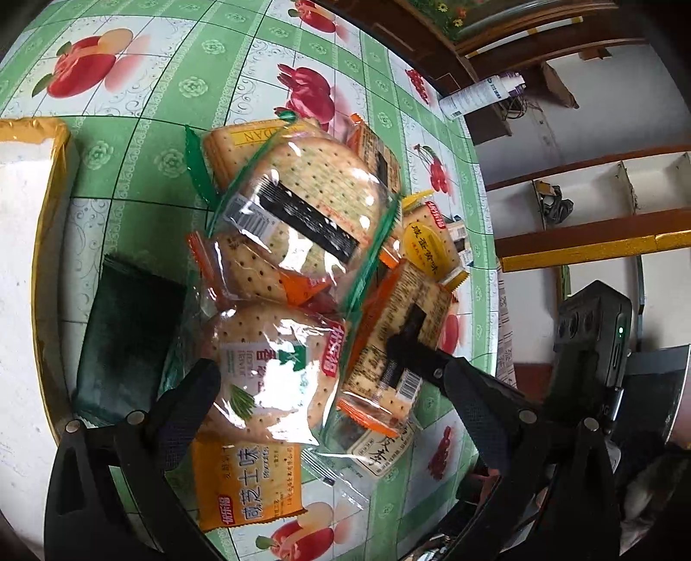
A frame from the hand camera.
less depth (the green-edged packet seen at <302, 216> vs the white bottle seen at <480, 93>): the green-edged packet
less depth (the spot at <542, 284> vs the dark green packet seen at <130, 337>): the dark green packet seen at <130, 337>
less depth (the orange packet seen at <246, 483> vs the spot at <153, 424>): the spot at <153, 424>
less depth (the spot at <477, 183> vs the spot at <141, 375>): the spot at <141, 375>
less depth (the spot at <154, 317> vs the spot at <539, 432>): the spot at <539, 432>
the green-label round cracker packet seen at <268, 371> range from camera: 10.8 centimetres
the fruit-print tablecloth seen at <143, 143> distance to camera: 11.1 centimetres
